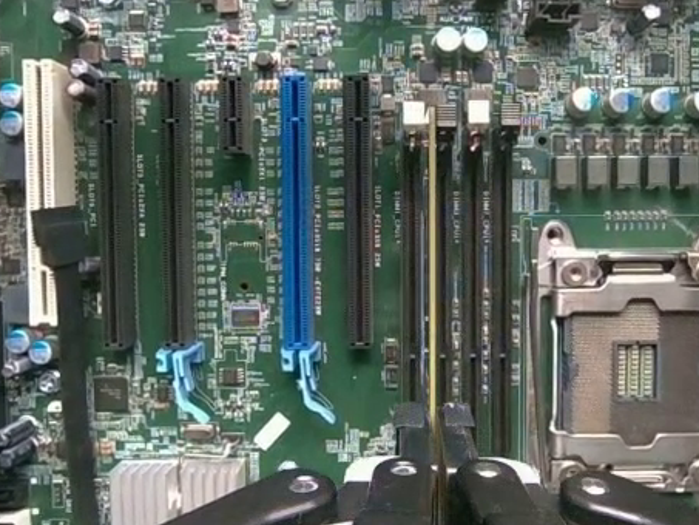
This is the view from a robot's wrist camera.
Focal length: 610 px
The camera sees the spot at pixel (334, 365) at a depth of 216 mm.
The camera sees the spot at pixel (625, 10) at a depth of 200 mm.
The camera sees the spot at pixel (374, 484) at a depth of 106 mm.
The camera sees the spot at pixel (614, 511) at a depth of 92 mm.
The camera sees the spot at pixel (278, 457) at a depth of 220 mm.
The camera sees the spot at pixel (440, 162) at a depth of 205 mm.
